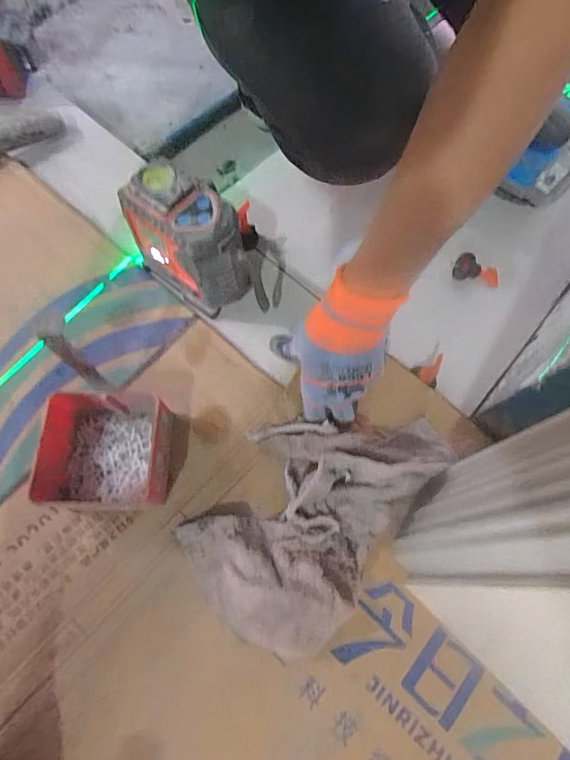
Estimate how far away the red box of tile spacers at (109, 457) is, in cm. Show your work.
Edges: (35, 453), (170, 453)
Physical size ≈ 12.4 cm
Apparent size = 170 - 35 = 135 px
Focal length ≈ 420 px
Distance from the camera = focal length · physical size / apparent size = 420 · 12.4 / 135 = 38.6 cm
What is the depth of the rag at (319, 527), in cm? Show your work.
Edges: (424, 421), (241, 637)
Physical size ≈ 25.1 cm
Apparent size = √((424 - 241)² + (637 - 421)²) = 283 px
Distance from the camera = focal length · physical size / apparent size = 420 · 25.1 / 283 = 37.3 cm
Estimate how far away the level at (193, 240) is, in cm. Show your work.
Edges: (129, 178), (246, 294)
Physical size ≈ 16.7 cm
Apparent size = √((246 - 129)² + (294 - 178)²) = 165 px
Distance from the camera = focal length · physical size / apparent size = 420 · 16.7 / 165 = 42.5 cm
